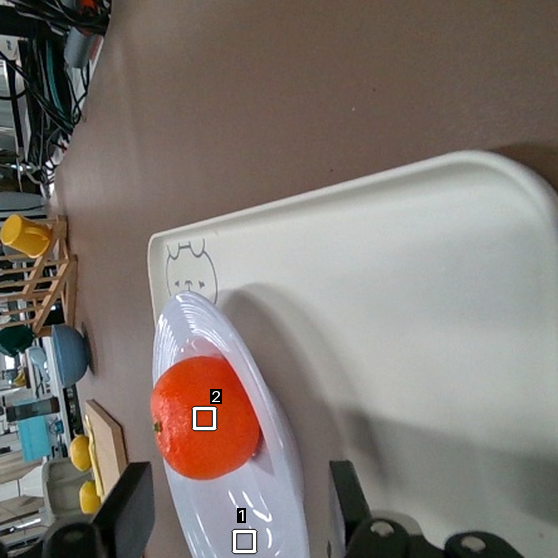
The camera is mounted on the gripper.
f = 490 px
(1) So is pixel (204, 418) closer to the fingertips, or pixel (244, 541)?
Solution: pixel (204, 418)
